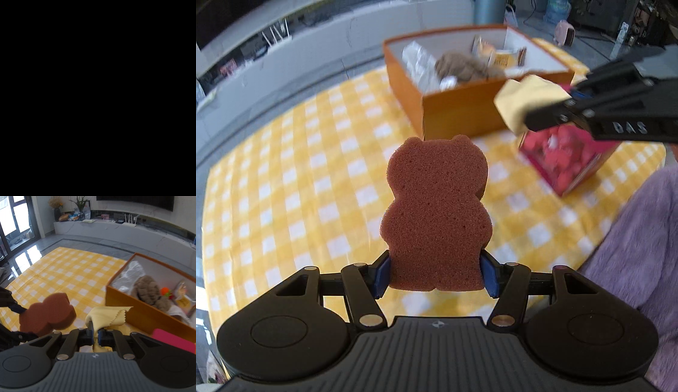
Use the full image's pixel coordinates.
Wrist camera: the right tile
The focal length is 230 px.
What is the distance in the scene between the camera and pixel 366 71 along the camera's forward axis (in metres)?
1.144

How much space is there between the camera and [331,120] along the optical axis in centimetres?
38.5

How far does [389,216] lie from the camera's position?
11.5 cm

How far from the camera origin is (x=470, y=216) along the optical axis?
0.117m

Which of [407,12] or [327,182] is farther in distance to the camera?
[407,12]

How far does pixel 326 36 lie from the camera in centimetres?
105.2

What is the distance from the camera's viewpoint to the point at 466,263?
4.27 inches

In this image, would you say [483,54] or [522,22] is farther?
[522,22]

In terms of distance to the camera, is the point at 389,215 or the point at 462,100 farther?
the point at 462,100

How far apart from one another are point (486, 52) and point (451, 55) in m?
0.147

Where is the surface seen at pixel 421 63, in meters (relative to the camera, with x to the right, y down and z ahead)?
(-0.026, -0.201, 0.285)

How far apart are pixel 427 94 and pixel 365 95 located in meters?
0.241

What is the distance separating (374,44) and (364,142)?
4.699 feet

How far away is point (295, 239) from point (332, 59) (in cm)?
151.3

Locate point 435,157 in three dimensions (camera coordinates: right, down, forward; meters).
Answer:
(-0.002, -0.025, 0.128)

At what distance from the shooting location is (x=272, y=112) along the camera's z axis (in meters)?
1.052

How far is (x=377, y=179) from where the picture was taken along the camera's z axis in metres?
0.322

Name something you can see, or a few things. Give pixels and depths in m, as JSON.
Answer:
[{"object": "checked cloth", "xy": [286, 187], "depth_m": 0.322}, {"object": "brown bear-shaped sponge", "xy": [436, 211], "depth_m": 0.117}]
